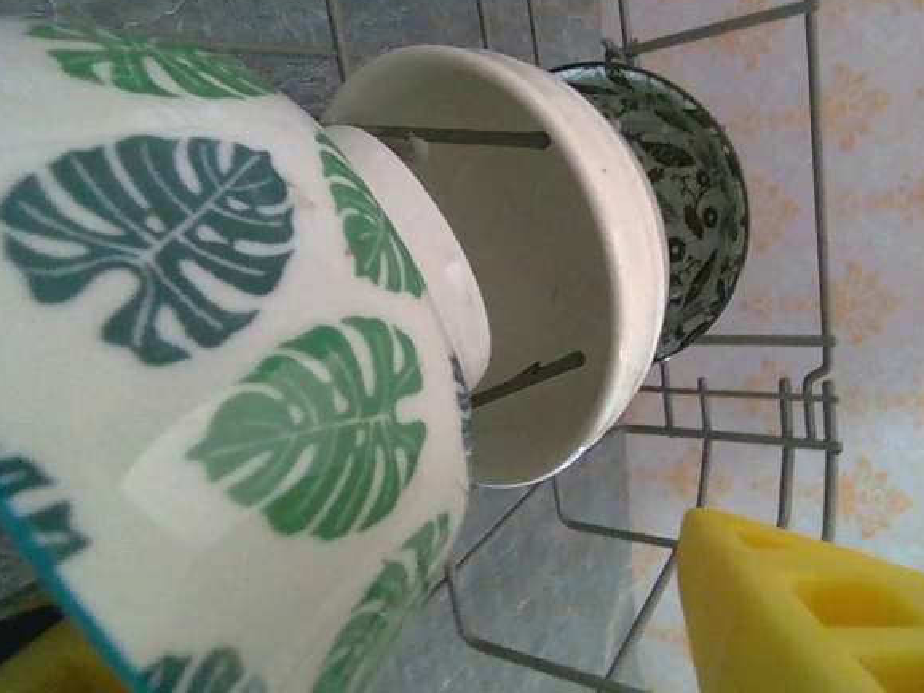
1. Follow the gripper's pointing line: does it get within 0.05 metres of the cream bowl at (544, 246)? Write 1 for yes and 0 for no.
1
2. What is the projected distance from the fingertips to the cream bowl at (544, 246) along the approach direction? (in m) Tell me briefly.
It's 0.060 metres.
